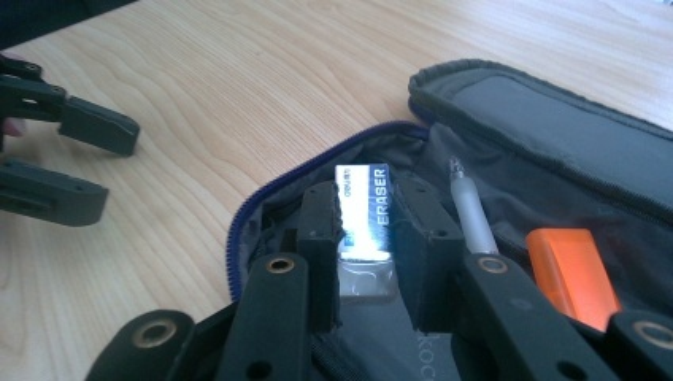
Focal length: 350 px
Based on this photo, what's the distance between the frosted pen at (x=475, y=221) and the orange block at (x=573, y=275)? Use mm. 41 mm.
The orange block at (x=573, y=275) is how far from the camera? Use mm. 130 mm.
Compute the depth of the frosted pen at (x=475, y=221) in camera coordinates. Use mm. 154 mm.
